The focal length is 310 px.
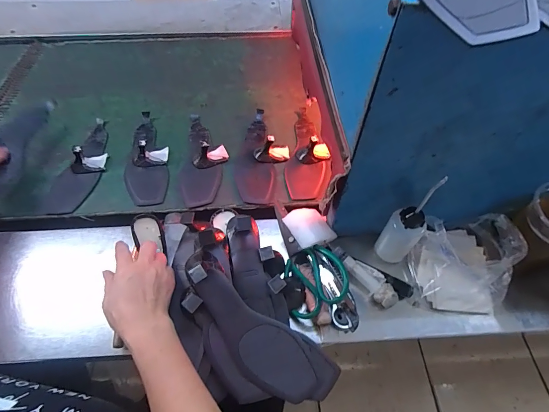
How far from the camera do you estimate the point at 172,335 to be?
1.239ft

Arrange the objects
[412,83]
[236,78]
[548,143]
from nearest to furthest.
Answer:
[412,83]
[548,143]
[236,78]

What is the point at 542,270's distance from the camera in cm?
45.9

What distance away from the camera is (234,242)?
1.452 feet

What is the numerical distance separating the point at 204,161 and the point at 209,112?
6.00 inches

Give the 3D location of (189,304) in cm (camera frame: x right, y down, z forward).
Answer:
(-10.6, 12.2, 38.5)

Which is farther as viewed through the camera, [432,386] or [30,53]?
[432,386]

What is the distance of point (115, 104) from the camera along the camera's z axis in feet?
2.277

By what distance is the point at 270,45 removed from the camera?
0.810 meters

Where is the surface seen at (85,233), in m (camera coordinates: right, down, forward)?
(-0.312, 0.045, 0.514)

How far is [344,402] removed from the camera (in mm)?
1080

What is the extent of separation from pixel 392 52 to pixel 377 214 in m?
0.255

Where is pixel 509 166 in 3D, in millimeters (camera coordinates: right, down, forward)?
(285, -48, 376)

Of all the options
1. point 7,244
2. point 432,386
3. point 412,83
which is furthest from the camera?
point 432,386

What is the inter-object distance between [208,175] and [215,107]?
0.199 metres

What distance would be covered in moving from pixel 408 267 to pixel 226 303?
0.897 feet

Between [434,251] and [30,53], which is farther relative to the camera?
[30,53]

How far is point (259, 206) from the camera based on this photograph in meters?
0.559

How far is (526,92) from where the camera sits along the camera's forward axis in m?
0.285

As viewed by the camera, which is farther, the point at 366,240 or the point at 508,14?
the point at 366,240

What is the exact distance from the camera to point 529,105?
11.80 inches

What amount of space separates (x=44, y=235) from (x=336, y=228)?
1.555 ft

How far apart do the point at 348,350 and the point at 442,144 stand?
1007 millimetres
